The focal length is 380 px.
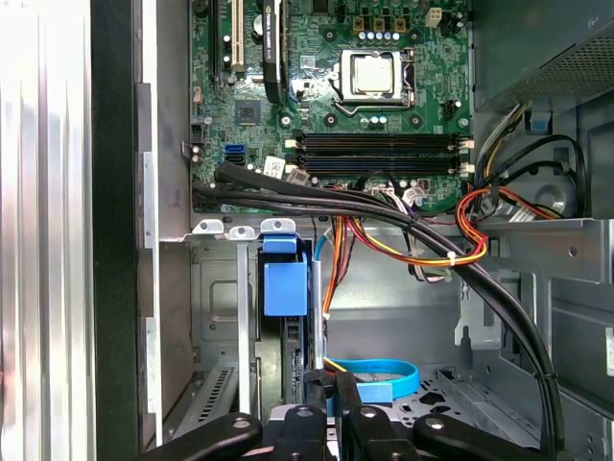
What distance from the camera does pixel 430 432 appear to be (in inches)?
4.03

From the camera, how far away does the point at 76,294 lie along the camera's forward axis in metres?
0.34

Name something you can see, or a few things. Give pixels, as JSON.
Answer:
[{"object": "blue flat cable", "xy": [379, 369]}]

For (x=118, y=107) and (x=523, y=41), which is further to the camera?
(x=523, y=41)

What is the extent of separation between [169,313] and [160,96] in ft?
0.48

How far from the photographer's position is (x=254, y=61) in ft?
1.06

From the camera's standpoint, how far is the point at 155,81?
17.5cm

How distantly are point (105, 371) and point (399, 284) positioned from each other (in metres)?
0.25

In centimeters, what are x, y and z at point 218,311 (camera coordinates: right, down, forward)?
(-7.9, 6.8, 33.7)

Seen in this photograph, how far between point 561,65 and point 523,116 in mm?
100

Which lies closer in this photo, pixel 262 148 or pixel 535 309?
pixel 535 309

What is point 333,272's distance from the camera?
276 mm

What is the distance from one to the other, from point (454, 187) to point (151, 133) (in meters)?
0.26

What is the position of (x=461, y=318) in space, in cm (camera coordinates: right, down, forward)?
(11.9, 6.4, 29.1)

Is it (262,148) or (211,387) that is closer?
(211,387)

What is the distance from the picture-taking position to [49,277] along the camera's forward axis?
0.33 metres

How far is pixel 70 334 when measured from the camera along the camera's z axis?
0.34 metres

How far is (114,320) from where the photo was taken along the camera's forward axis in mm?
166
